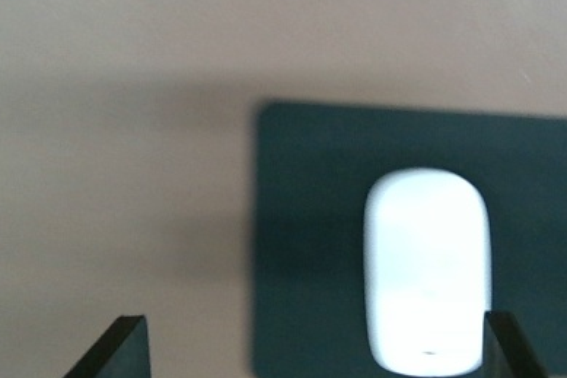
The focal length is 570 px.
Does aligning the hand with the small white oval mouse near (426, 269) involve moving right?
Yes.
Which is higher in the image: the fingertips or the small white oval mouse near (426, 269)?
In the image, the small white oval mouse near (426, 269) appears higher than the fingertips.
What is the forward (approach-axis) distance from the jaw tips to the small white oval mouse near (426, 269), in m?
0.11 m from the fingertips.
